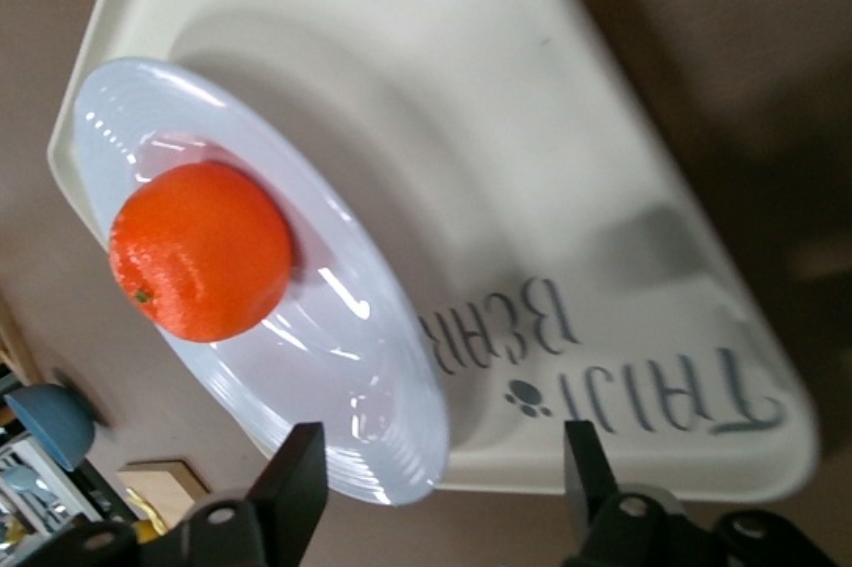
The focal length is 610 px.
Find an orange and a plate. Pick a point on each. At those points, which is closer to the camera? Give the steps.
Orange: at (201, 245), depth ~ 22.8 cm
Plate: at (335, 357), depth ~ 29.9 cm
Compare the depths: 22.8 < 29.9
Answer: orange
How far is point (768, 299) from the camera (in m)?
0.162
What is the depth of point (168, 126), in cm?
23.7
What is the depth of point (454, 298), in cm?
23.3
